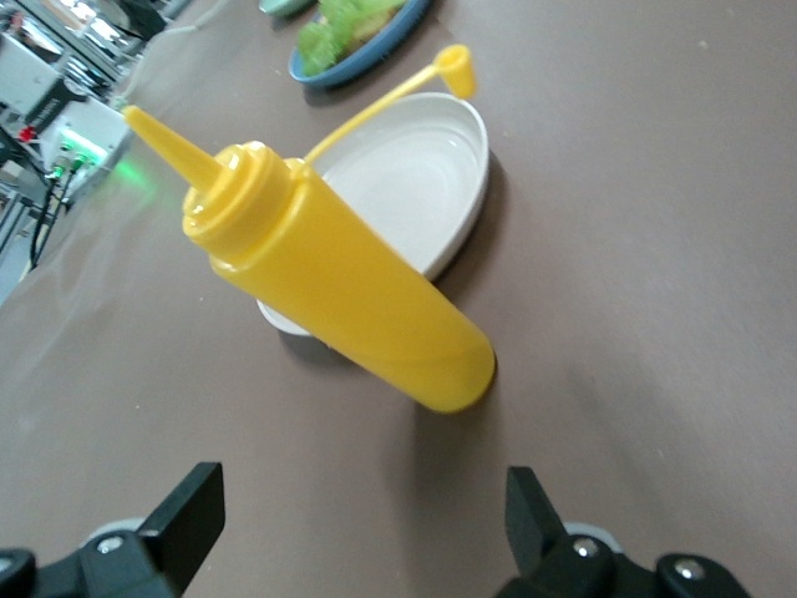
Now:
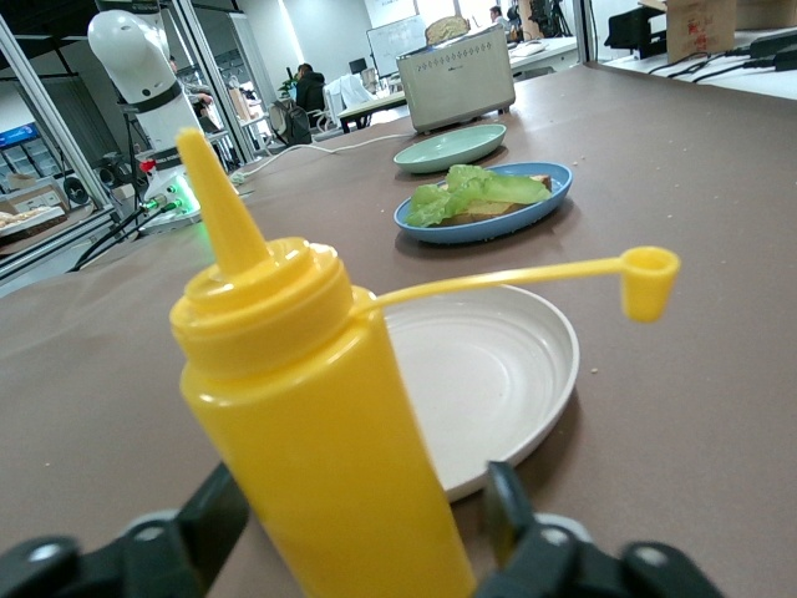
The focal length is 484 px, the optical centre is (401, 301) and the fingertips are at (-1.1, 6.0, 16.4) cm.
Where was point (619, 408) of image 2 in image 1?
[530, 155]
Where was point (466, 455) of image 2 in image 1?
[433, 244]
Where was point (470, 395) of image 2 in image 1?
[419, 201]
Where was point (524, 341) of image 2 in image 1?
[444, 137]
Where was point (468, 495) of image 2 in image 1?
[442, 272]
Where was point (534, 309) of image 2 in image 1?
[440, 106]
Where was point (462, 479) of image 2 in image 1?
[435, 262]
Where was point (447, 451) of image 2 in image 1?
[418, 248]
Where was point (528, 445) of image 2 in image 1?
[469, 215]
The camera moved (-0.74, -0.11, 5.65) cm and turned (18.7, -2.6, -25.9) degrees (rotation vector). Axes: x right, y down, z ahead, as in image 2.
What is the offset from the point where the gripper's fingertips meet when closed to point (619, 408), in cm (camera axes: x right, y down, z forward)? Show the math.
Same point in image 1: (530, 155)
Lens distortion: small
Without the rotation = (530, 155) rotated by (-18.7, 2.6, 25.9) degrees = (566, 386)
Shift in x = 566 - 619 = -53 px
Pixels from centre = 566 - 401 = 165 px
Depth = (focal length · move right - pixels from centre · move ahead) / shift = (484 · (-0.74) - 165 · 5.65) / (-53) = (-358.16 - 932.25) / (-53) = -1290.41 / (-53) = 24.3 cm
Right of the camera ≈ 11.1 cm
Down from the camera ≈ 5.4 cm
Offset = (right, down, depth) - fingertips = (11.1, 5.4, 24.3) - (-1.1, 6.0, 16.4) = (12.2, -0.6, 7.9) cm
If I closed now, would that point be between the fingertips? no
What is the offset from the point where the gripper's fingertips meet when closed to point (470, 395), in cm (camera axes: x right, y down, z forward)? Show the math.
Same point in image 1: (419, 201)
Lens distortion: small
Without the rotation = (419, 201) rotated by (-18.7, 2.6, 25.9) degrees = (447, 378)
Shift in x = 447 - 470 = -23 px
Pixels from centre = 447 - 401 = 46 px
Depth = (focal length · move right - pixels from centre · move ahead) / shift = (484 · (-0.74) - 46 · 5.65) / (-23) = (-358.16 - 259.9) / (-23) = -618.06 / (-23) = 26.9 cm
Right of the camera = (x - centre x) · depth / focal length = (470 - 401) · 26.9 / 484 = 3.8 cm
Down from the camera = (y - centre y) · depth / focal length = (395 - 301) · 26.9 / 484 = 5.2 cm
Offset = (right, down, depth) - fingertips = (3.8, 5.2, 26.9) - (-1.1, 6.0, 16.4) = (4.9, -0.8, 10.5) cm
If I closed now, would that point be between the fingertips? no
